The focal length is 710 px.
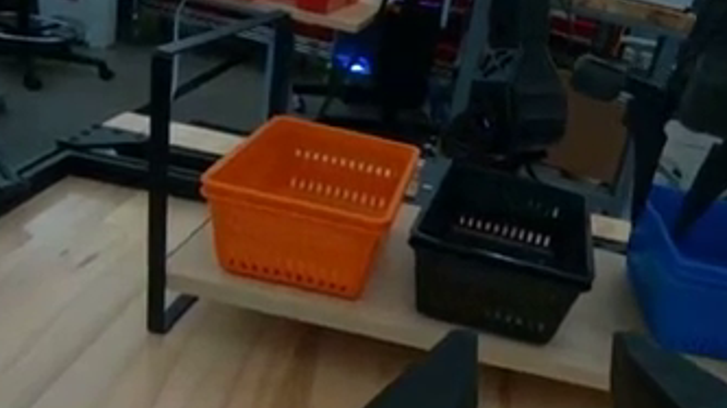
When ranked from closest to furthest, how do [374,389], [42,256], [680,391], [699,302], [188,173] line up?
1. [680,391]
2. [699,302]
3. [374,389]
4. [42,256]
5. [188,173]

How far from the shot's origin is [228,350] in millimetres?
468

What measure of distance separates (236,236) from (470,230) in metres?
0.196

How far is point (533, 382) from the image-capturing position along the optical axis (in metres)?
0.478

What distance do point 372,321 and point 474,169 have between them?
0.179 metres

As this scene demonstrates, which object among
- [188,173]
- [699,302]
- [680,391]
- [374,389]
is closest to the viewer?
[680,391]

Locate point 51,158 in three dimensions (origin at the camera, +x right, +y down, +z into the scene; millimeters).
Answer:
(-261, -37, 662)

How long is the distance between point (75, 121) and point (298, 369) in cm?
293.5

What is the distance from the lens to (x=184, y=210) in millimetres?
646

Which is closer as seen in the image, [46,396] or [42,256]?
[46,396]

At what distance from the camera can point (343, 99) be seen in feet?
11.870

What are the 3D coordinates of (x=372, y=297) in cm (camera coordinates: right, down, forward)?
(0.7, 6.1, 46.4)

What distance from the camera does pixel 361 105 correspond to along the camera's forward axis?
140.55 inches

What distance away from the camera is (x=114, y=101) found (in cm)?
345.5

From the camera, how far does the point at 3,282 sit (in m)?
0.507

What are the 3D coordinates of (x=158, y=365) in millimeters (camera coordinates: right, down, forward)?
(-120, 98, 446)

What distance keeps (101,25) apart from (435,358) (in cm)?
417.7

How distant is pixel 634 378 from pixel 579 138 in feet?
8.138

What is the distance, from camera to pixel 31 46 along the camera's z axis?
11.837 ft

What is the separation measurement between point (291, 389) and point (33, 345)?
15.1 cm

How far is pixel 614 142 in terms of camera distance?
240.7 centimetres

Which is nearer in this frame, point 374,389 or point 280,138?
point 374,389

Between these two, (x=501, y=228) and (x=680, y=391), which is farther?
(x=501, y=228)
